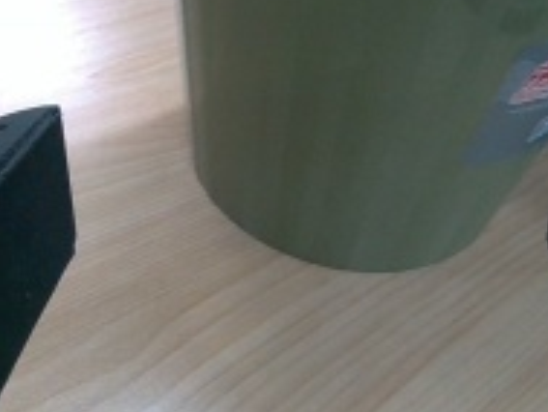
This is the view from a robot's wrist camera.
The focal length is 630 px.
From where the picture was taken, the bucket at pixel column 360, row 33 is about 18.3 cm away.
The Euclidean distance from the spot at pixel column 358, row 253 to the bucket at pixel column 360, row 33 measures 11.2 cm.
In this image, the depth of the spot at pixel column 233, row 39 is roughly 21.2 cm.
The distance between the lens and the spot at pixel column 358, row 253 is 26.9 cm.
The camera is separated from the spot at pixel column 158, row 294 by 26.1 cm.
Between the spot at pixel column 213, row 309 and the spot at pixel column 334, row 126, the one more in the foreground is the spot at pixel column 334, row 126.
